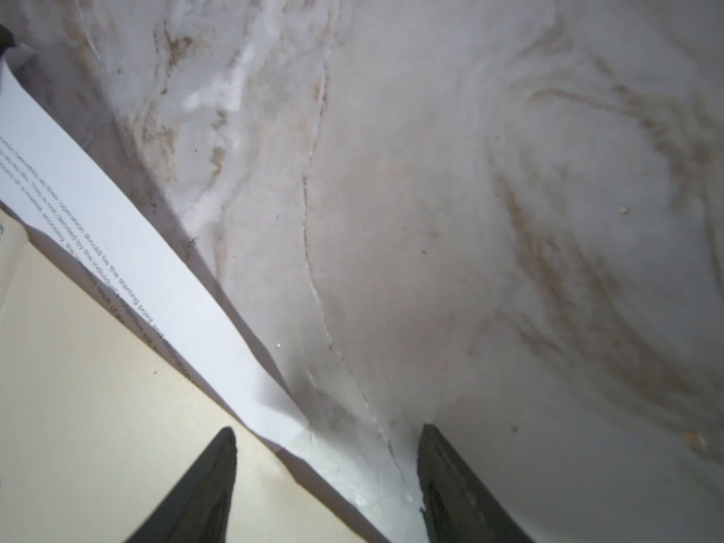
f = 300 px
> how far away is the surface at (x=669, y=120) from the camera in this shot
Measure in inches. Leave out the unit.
3.5
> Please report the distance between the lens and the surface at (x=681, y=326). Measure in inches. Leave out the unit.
3.5
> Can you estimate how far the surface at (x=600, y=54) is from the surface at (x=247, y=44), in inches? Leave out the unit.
4.3
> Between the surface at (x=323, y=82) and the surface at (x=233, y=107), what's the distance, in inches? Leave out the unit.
1.4
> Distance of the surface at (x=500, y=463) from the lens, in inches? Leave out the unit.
3.8
